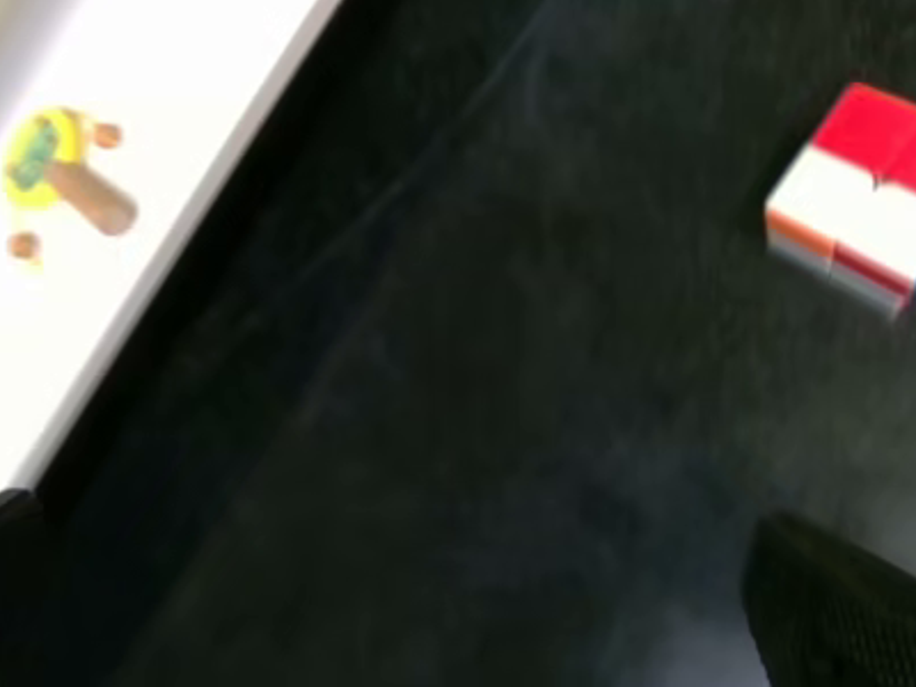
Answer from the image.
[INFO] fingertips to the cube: 21.1 cm
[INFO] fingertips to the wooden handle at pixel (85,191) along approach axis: 25.1 cm
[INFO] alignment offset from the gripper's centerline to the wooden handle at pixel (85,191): left 15.4 cm / down 5.4 cm
